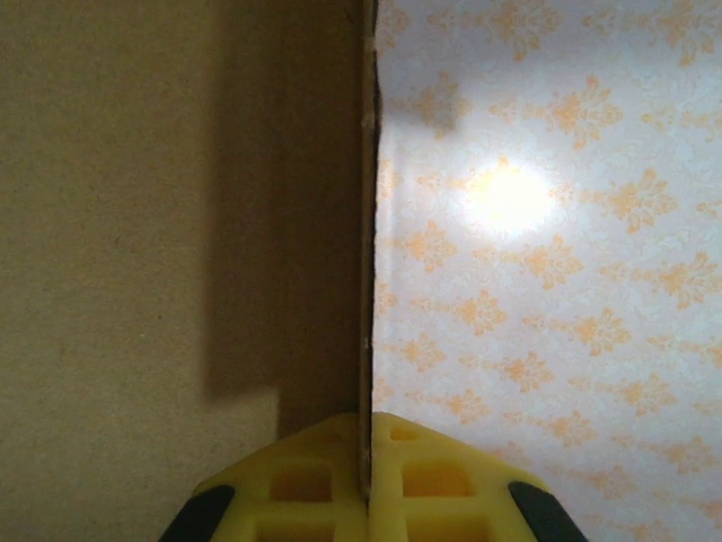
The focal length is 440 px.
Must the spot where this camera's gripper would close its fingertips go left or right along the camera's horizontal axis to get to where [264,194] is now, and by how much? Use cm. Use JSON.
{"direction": "left", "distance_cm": 2.2}

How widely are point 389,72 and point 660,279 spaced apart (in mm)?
322

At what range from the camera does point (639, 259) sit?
1.359 feet

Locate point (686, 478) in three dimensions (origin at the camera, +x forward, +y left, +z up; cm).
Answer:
(50.6, -37.1, -24.4)

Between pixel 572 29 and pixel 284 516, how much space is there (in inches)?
16.08

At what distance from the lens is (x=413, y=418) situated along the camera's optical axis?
59.2cm

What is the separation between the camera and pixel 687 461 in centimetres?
49.5

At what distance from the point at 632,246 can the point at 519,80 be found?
0.19 meters

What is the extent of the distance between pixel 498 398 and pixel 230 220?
0.51 metres

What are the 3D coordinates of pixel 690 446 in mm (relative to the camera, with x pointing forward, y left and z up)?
(486, -362, -199)

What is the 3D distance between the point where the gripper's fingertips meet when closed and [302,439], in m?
0.02

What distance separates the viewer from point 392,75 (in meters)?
0.41

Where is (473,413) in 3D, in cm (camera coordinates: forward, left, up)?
(55.8, -13.7, -18.6)

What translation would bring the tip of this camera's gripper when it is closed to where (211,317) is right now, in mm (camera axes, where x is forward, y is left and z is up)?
(6, 35, 24)

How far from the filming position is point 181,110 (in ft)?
0.31

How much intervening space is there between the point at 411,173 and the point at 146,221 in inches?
14.40

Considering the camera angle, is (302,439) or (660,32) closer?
(302,439)

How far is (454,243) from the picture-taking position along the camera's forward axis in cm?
46.2

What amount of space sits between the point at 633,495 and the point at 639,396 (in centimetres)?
15.5

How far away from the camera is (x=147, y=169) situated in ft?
0.32

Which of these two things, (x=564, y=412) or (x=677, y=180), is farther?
(x=564, y=412)

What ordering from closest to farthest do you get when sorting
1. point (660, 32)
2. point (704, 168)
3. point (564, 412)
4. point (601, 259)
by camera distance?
point (660, 32), point (704, 168), point (601, 259), point (564, 412)

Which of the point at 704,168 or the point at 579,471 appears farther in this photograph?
the point at 579,471

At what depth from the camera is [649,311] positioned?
1.422 ft

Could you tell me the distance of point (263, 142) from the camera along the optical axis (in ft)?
0.31

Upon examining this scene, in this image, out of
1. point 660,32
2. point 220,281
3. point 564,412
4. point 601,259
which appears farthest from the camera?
point 564,412

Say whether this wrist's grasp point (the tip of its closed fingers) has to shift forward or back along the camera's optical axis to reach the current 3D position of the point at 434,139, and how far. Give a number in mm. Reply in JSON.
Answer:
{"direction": "forward", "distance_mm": 327}
